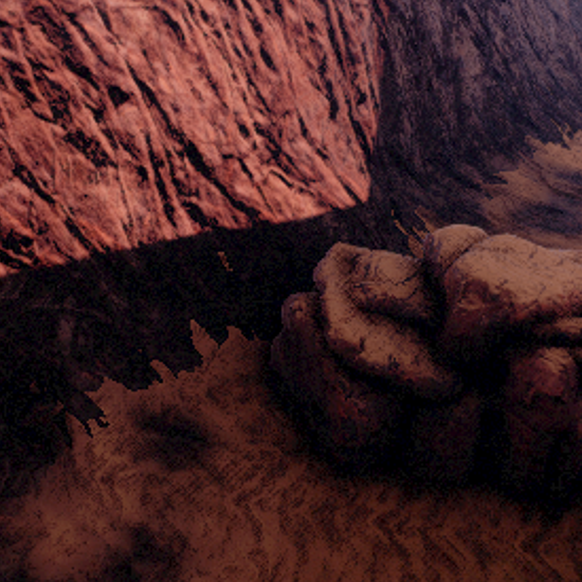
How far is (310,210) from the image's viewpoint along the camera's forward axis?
9.93 metres

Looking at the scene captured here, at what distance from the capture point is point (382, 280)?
766cm

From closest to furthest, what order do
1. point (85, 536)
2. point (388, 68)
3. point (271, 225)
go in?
point (85, 536)
point (271, 225)
point (388, 68)

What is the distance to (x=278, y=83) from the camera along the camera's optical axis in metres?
9.79

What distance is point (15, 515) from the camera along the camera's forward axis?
264 inches

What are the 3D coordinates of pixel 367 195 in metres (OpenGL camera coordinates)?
(1.24, 1.60, -10.95)

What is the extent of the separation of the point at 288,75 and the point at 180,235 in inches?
120

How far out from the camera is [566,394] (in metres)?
6.61

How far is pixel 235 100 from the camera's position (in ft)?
30.7

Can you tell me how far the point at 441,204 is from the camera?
11980mm

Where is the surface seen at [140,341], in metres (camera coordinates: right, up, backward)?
(-1.82, -0.57, -8.30)

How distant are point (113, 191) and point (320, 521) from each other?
4.53 m

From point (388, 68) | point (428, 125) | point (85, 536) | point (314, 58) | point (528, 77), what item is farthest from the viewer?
point (528, 77)

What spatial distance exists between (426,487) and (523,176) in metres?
8.33

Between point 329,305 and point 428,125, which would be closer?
point 329,305

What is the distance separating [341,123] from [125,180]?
12.8 feet

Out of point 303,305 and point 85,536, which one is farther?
point 303,305

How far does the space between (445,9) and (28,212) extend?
31.2 feet

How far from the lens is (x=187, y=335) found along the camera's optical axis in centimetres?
862

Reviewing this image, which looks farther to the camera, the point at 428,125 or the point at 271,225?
the point at 428,125

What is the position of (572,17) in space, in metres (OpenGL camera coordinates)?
(7.85, 7.66, -18.18)

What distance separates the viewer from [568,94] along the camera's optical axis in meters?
16.5

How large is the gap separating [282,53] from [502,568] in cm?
719
